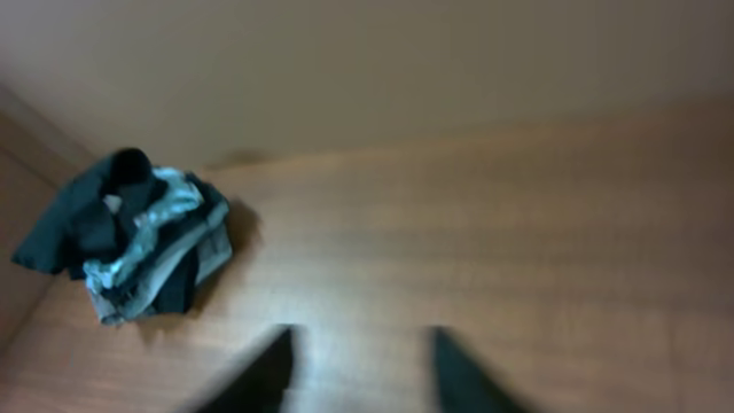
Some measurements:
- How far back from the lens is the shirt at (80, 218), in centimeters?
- I'd estimate 55 cm.
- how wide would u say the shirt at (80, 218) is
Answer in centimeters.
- I'd say 21 cm.
